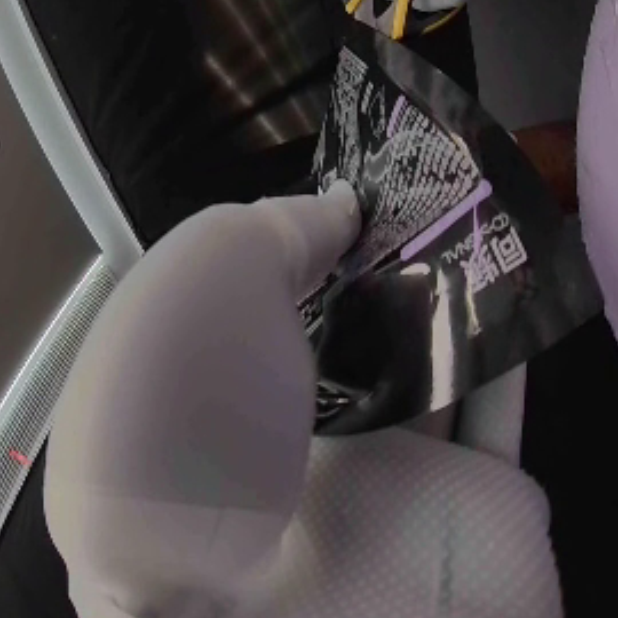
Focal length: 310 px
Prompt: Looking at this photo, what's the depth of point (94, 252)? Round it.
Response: roughly 128 cm

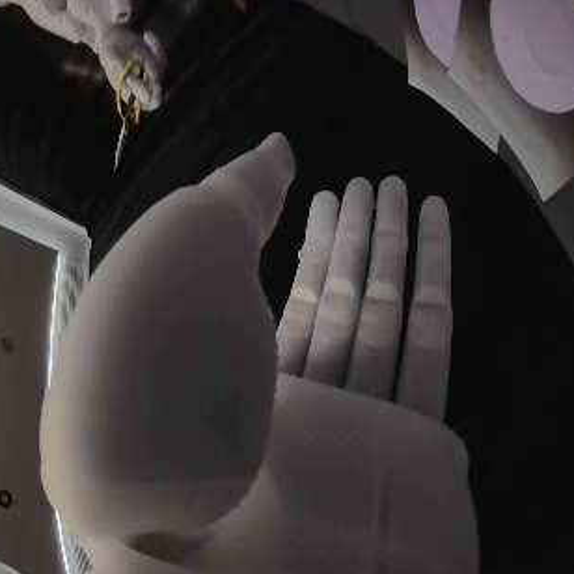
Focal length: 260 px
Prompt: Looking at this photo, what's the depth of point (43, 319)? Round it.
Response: roughly 97 cm

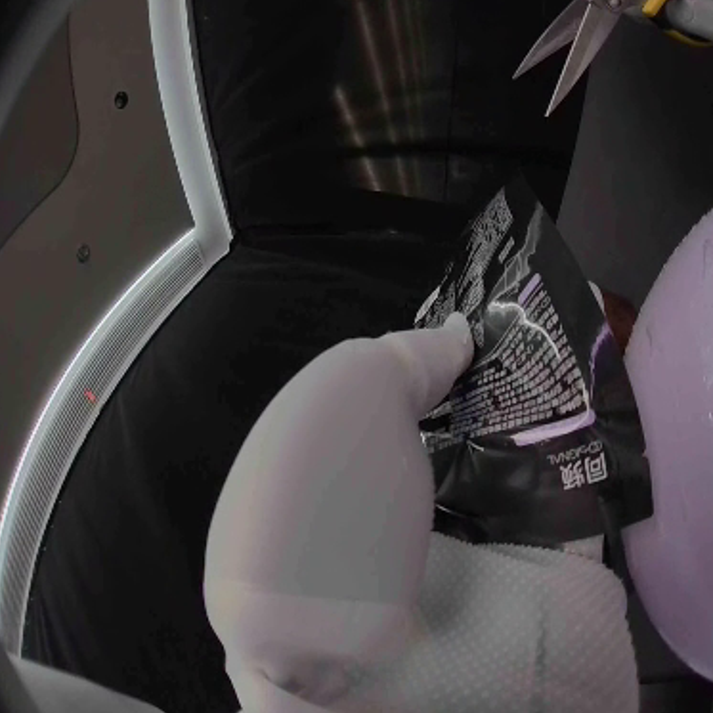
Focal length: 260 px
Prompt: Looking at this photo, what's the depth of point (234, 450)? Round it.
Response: roughly 70 cm

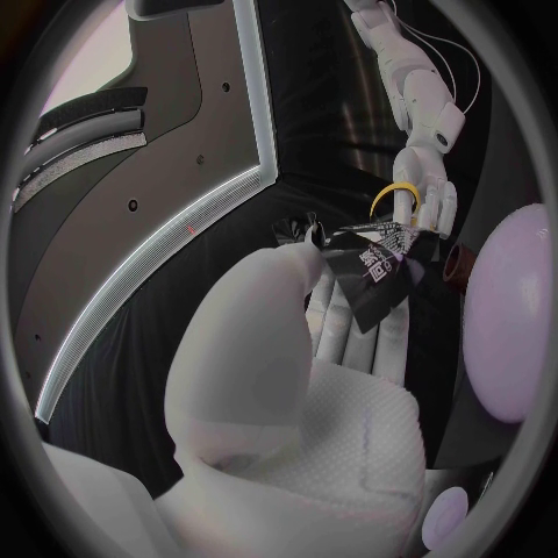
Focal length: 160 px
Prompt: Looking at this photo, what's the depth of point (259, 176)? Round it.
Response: roughly 149 cm

